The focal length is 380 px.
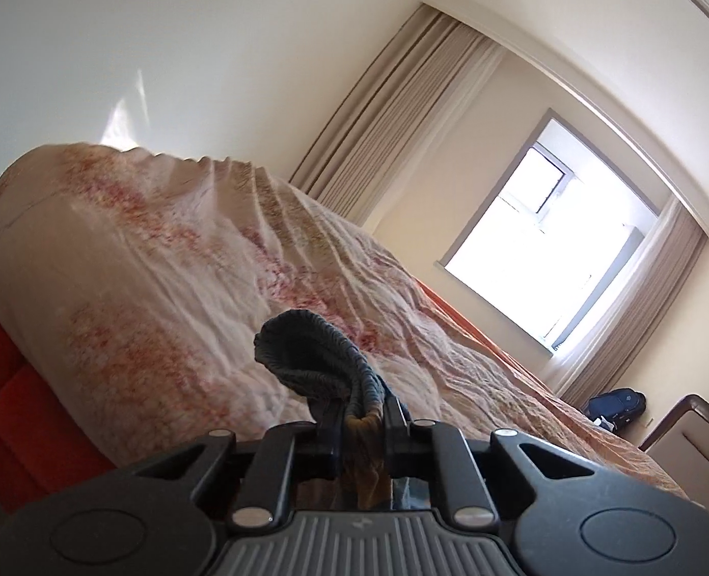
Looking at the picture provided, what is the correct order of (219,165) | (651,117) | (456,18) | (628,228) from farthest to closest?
(628,228)
(456,18)
(651,117)
(219,165)

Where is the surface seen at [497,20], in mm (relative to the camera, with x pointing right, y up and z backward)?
(1110, 2173, -2302)

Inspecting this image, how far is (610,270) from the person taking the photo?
306.1cm

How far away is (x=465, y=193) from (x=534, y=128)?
84.5cm

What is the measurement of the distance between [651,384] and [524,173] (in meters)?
2.260

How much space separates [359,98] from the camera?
2.728 m

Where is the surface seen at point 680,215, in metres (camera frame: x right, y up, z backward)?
(2.810, 0.702, -2.320)

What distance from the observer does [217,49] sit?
128.3 cm

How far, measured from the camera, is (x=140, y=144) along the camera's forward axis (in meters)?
1.288

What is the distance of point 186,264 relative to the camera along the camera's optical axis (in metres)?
0.311

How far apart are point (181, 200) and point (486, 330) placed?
285.7 cm

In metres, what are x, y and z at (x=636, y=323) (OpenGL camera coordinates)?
(2.364, -0.247, -2.519)

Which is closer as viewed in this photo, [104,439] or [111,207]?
[104,439]

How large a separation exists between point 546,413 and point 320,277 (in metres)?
0.534

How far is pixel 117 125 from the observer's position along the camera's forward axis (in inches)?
43.40

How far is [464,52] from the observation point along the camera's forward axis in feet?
8.251

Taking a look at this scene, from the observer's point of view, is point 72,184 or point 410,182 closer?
point 72,184

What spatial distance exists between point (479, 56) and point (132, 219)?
3.082m

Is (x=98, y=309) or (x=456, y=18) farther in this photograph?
(x=456, y=18)

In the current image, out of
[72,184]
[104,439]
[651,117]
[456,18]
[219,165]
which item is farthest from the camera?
[456,18]

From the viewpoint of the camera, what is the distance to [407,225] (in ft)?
9.658

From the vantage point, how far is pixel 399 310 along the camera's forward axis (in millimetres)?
638

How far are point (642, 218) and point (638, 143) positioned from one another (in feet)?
2.837
